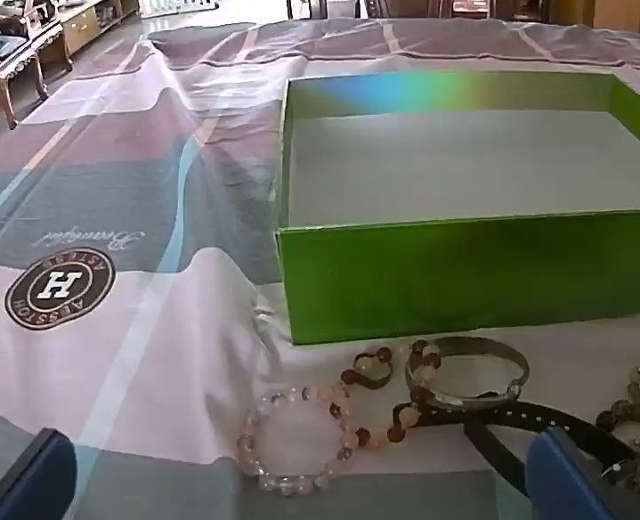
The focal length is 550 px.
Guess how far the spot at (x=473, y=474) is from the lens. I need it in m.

Close to 0.222 m.

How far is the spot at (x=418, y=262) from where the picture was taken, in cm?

I'd estimate 25.5 cm.

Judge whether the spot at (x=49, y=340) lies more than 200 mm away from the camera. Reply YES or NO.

YES.

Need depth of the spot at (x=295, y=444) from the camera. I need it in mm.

Estimated at 241 mm.

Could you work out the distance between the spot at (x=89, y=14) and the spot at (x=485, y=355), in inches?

Around 172.4 in.

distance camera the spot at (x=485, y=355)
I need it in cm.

About 27.2 cm.

